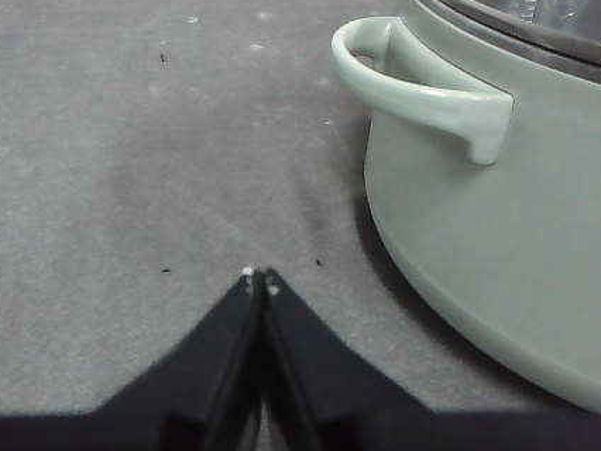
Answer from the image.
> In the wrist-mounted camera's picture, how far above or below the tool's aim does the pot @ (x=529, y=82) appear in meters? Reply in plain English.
Should be 0.028 m up.
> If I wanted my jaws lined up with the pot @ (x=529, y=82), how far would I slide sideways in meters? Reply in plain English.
0.078 m right to line up with the pot @ (x=529, y=82).
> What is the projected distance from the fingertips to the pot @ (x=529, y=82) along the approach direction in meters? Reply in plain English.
0.068 m more.
